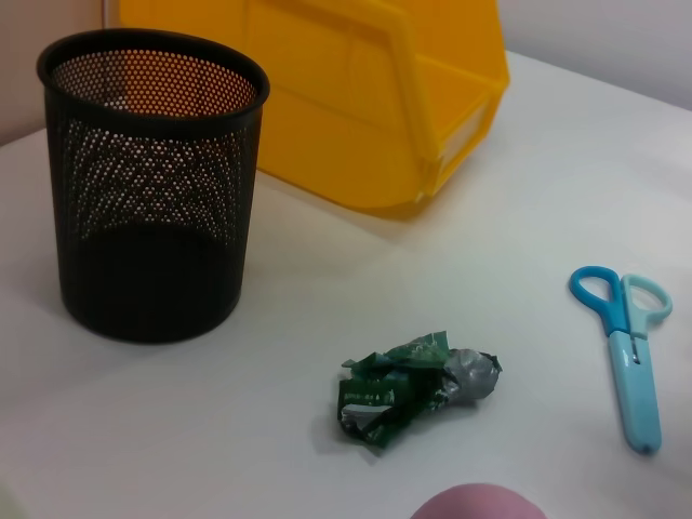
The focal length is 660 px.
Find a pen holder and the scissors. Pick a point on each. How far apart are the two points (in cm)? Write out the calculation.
Pen holder: pixel (152, 195), depth ≈ 23.8 cm
Scissors: pixel (629, 346), depth ≈ 32.3 cm
Offset across the image ≈ 21.8 cm
Depth offset = 32.3 − 23.8 = 8.5 cm
Distance = √(offset across the image² + depth offset²) = √(21.8² + 8.5²) = 23.4 cm
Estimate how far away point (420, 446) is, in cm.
26.0
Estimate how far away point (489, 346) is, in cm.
31.5
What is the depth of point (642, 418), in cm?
28.6
